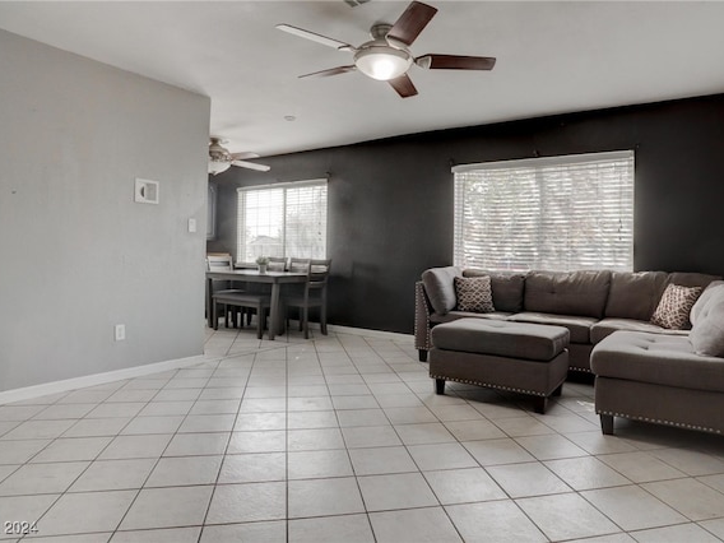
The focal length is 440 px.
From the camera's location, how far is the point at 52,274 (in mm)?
3197

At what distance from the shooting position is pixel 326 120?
479 cm

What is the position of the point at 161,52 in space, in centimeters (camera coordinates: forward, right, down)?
(320, -145, -158)

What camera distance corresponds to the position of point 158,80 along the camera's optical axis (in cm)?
375

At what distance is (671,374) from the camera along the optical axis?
229cm

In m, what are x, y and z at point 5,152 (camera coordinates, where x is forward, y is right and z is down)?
(2.95, -2.35, -0.79)

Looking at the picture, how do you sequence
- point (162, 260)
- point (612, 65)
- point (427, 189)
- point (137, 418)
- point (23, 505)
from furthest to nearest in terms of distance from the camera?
point (427, 189)
point (162, 260)
point (612, 65)
point (137, 418)
point (23, 505)

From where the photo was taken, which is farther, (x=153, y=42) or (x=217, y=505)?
(x=153, y=42)

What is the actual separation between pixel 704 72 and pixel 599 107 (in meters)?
0.93

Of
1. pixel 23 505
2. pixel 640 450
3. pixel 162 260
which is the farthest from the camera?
pixel 162 260

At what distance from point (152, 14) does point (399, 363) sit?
10.9 feet

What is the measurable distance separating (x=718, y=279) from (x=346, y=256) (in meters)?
3.94

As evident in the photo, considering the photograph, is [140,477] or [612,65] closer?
[140,477]

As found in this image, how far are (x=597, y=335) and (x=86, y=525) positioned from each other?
344cm

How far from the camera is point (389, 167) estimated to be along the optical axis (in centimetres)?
549

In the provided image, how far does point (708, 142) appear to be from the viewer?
3.72m

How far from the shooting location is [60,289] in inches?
128

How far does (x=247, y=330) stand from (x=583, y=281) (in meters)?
4.08

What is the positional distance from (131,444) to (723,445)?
10.5ft

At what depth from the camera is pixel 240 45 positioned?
305 cm

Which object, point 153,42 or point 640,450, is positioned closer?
point 640,450

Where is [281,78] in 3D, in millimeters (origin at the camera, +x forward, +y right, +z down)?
(3641, -668, -1599)

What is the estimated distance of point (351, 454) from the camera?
223 cm
